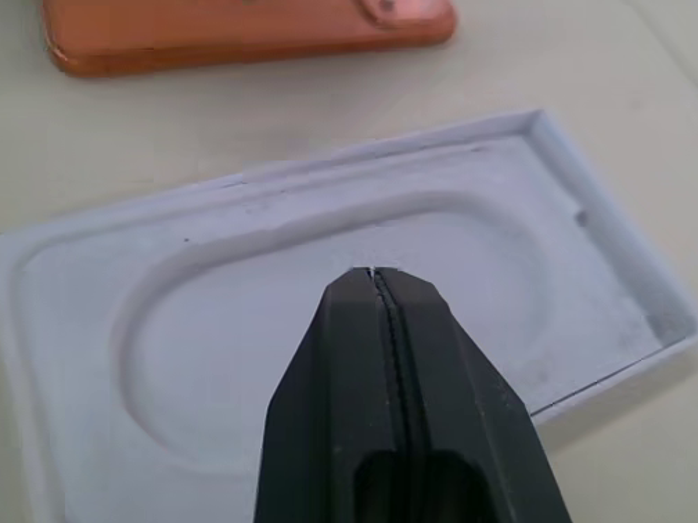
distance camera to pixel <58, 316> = 15 cm.
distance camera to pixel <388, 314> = 8 cm.
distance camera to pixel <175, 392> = 14 cm.
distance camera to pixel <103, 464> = 13 cm.
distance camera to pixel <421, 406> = 6 cm.
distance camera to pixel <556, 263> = 19 cm.
